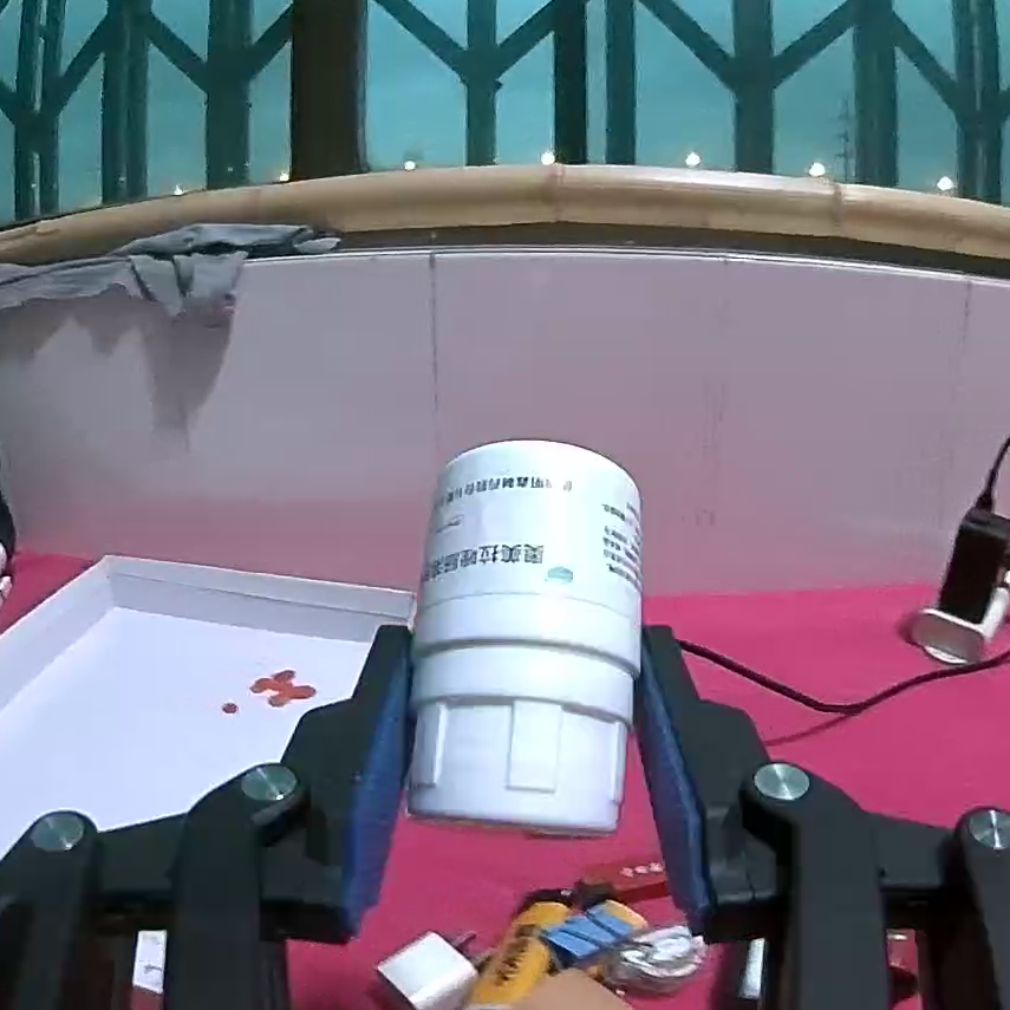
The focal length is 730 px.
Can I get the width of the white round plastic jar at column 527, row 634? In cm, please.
3 cm
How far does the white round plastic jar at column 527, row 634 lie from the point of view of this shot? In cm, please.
10 cm
